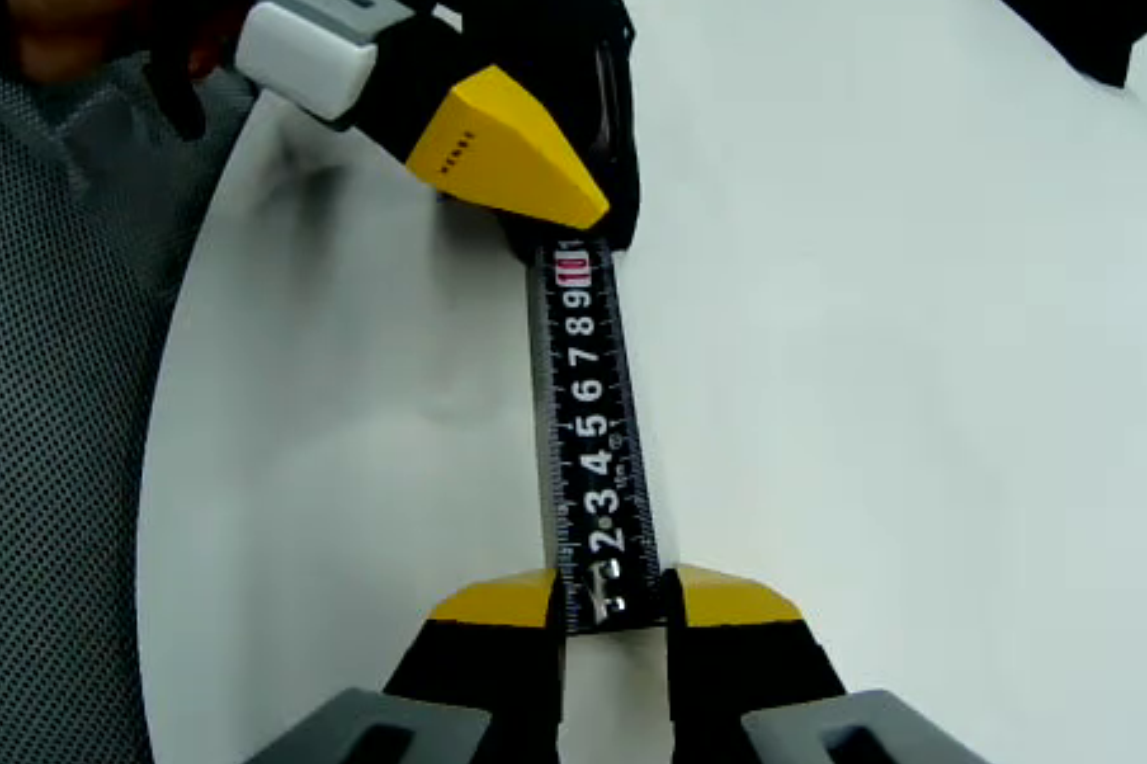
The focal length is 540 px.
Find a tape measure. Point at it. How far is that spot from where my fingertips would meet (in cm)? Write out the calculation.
Where the fingertips would meet: pixel (615, 564), depth ≈ 12.5 cm
Tape measure: pixel (592, 480), depth ≈ 12.3 cm
Ahead = object depth − fingertip depth = 12.3 − 12.5 = -0.2 cm
Right of the fingertips ≈ -0.6 cm
Down from the fingertips ≈ -2.3 cm
Straight-line distance = √(ahead² + right² + down²) = √((-0.2)² + (-0.6)² + (-2.3)²) = 2.4 cm
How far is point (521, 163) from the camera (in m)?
0.120
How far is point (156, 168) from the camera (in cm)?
19.1
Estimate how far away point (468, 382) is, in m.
0.153
